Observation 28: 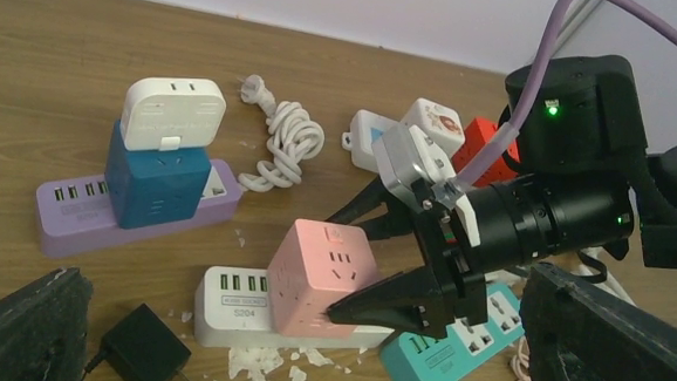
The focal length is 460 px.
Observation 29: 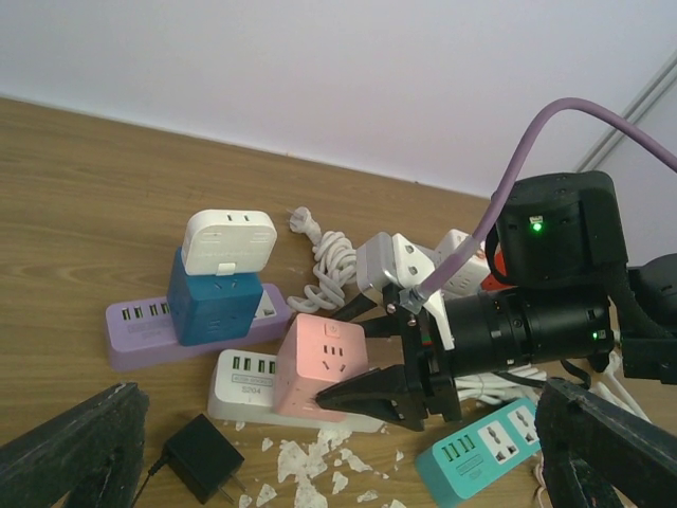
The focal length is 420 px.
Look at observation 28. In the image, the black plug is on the left.
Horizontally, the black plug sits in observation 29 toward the left.
